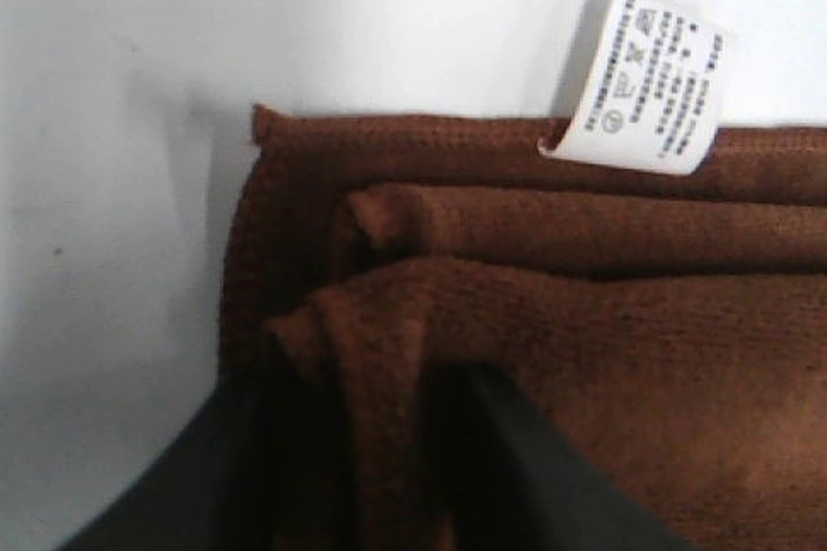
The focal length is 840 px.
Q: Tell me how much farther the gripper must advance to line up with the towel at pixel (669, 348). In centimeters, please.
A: 0.8 cm
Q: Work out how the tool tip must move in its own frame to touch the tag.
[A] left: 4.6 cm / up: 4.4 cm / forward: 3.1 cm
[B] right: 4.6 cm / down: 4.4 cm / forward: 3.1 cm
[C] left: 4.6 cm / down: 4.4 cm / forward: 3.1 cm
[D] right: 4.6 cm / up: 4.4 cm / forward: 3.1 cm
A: [D] right: 4.6 cm / up: 4.4 cm / forward: 3.1 cm
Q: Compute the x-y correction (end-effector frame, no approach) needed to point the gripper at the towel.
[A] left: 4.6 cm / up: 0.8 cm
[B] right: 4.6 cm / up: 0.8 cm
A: [B] right: 4.6 cm / up: 0.8 cm
